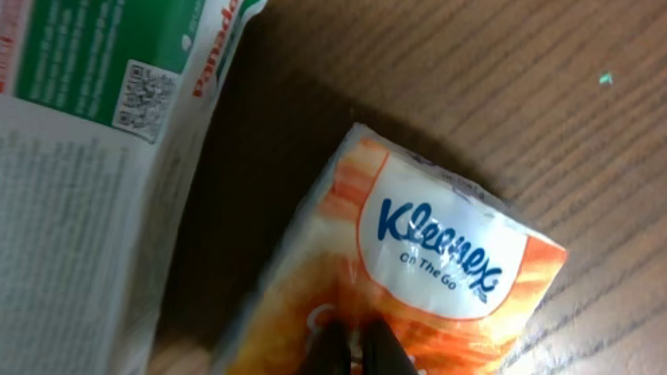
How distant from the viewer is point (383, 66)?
109mm

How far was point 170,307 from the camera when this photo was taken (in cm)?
11.7

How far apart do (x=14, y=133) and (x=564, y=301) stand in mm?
136

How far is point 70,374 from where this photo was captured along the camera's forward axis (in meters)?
0.093

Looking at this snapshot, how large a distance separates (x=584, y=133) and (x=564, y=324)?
0.053 meters

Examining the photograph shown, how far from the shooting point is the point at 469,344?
87 millimetres

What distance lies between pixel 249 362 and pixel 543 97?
95 millimetres

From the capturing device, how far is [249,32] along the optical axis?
10.7 centimetres

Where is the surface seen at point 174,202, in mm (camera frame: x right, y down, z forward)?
(-35, 3, 98)

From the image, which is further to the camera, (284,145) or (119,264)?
(284,145)

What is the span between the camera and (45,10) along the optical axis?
0.079 meters

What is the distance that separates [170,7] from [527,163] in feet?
0.298

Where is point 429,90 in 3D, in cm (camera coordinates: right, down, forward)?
(2.4, -2.5, 11.0)

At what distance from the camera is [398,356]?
0.074 m

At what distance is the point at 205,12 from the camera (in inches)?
3.20

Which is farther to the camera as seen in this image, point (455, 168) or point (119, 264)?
point (455, 168)

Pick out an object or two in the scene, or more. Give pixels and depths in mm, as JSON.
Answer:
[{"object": "white cardboard medicine box", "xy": [41, 217], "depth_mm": 89}, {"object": "orange plastic tissue pack", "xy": [443, 311], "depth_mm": 86}]
